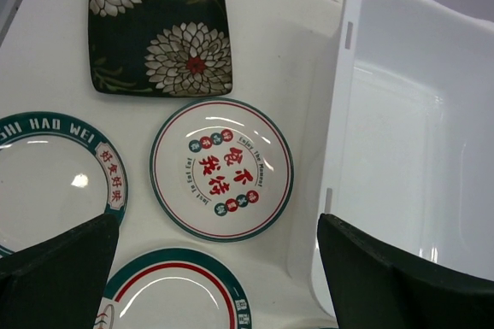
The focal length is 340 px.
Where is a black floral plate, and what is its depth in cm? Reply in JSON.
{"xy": [158, 34], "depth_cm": 47.6}
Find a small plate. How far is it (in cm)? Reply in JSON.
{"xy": [222, 169], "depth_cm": 46.5}
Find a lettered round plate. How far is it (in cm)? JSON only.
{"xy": [35, 188], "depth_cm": 39.9}
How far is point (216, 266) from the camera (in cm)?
42.7
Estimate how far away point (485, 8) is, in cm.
54.7
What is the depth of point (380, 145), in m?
0.539
